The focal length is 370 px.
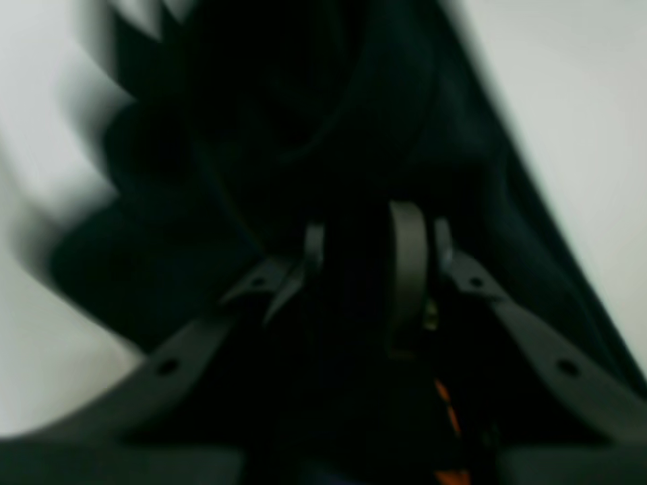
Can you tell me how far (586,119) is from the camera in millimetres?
114

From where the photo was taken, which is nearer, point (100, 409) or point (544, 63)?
point (100, 409)

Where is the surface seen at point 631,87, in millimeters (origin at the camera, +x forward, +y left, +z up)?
(106, -100, 51)

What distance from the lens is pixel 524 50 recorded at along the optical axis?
0.389ft

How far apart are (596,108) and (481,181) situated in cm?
4.5

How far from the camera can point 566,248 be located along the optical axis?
0.118 metres

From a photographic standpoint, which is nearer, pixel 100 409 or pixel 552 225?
pixel 100 409

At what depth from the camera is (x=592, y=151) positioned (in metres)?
0.115

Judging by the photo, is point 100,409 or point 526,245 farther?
point 526,245

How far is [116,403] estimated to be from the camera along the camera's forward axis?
59 mm

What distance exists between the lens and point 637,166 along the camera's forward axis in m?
0.109

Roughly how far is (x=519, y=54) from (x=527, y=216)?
0.057m

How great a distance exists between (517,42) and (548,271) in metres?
0.081

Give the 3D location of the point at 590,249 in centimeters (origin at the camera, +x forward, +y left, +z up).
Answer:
(12.0, -9.6, -0.2)

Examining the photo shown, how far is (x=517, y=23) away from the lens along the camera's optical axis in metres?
0.119

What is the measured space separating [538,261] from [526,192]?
0.081 feet

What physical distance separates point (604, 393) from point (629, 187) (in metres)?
0.096

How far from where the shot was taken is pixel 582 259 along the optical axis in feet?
0.388

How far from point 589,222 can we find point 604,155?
24 mm

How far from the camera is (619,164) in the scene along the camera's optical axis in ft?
0.366

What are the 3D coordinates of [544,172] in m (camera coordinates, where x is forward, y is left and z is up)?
(0.121, -0.079, 0.025)
